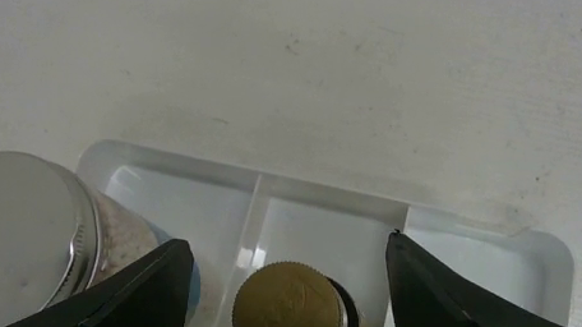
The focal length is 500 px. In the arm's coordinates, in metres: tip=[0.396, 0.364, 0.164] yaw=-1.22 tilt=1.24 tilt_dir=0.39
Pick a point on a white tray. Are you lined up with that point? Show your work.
White tray: at (481, 225)
Going straight down, the gripper lands at: (324, 307)
Gap right in the image ~ 0.088 m
Gap up in the image ~ 0.041 m
Image right, in the arm's axes = (cos(yaw), sin(yaw)) = (cos(-1.22), sin(-1.22)) = (0.344, -0.939)
Image up, in the arm's axes = (-sin(yaw), cos(yaw)) = (0.939, 0.344)
Move = gap right * image right + gap up * image up = 0.088 * (0.344, -0.939) + 0.041 * (0.939, 0.344) = (0.069, -0.069) m
New position = tip + move = (0.396, 0.364) + (0.069, -0.069) = (0.465, 0.295) m
Distance to move = sqrt(0.069**2 + (-0.069)**2) = 0.098 m
Lined up (within 0.02 m)? 0.098 >= 0.02, so no
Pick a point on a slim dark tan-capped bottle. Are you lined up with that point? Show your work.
Slim dark tan-capped bottle: at (287, 321)
Going straight down, the gripper lands at: (324, 307)
Gap right in the image ~ 0.003 m
Gap up in the image ~ -0.022 m
Image right, in the arm's axes = (cos(yaw), sin(yaw)) = (cos(-1.22), sin(-1.22)) = (0.344, -0.939)
Image up, in the arm's axes = (-sin(yaw), cos(yaw)) = (0.939, 0.344)
Move = gap right * image right + gap up * image up = 0.003 * (0.344, -0.939) + (-0.022) * (0.939, 0.344) = (-0.020, -0.010) m
New position = tip + move = (0.396, 0.364) + (-0.020, -0.010) = (0.376, 0.354) m
Distance to move = sqrt((-0.020)**2 + (-0.010)**2) = 0.022 m
Lined up (within 0.02 m)? 0.022 >= 0.02, so no
